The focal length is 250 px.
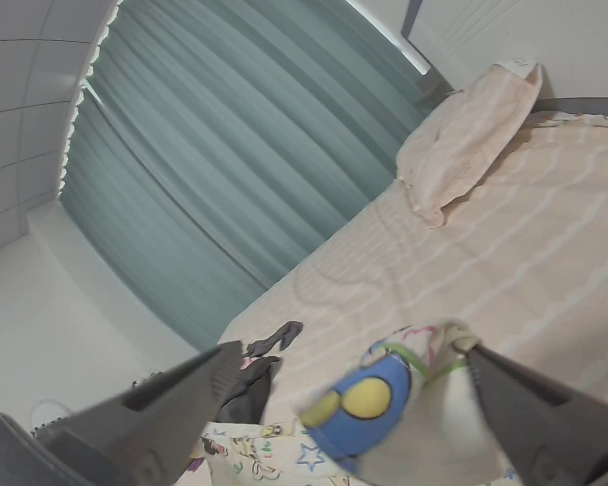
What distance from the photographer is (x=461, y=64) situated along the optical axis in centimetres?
56.3

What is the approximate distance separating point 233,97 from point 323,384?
1564 mm

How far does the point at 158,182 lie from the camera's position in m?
1.81

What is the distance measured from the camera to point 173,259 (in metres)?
2.13

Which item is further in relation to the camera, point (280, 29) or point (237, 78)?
point (237, 78)

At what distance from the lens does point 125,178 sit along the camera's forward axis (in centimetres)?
189.9

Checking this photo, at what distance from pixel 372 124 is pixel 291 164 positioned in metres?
0.54

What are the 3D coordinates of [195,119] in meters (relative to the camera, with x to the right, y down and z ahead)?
(-0.750, -0.806, 1.499)

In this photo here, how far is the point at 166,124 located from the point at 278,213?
105.3cm

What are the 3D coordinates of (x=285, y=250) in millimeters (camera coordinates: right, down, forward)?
(-129, 54, 1771)

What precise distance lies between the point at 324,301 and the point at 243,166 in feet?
3.86

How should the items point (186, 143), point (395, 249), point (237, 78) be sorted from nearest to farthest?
point (395, 249), point (237, 78), point (186, 143)

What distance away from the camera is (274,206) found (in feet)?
5.38

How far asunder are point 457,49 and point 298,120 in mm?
981

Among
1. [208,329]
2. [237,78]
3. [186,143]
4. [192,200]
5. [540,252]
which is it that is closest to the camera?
[540,252]

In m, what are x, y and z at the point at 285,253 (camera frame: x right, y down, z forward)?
(-0.130, 0.075, 1.782)

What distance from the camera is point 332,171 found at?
1.43 m

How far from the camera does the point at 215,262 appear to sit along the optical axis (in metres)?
2.00

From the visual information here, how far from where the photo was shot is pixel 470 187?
0.43 metres

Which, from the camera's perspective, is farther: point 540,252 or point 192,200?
point 192,200

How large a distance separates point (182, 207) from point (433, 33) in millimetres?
1882

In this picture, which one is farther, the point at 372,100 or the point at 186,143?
the point at 186,143

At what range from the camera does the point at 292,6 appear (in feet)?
3.47
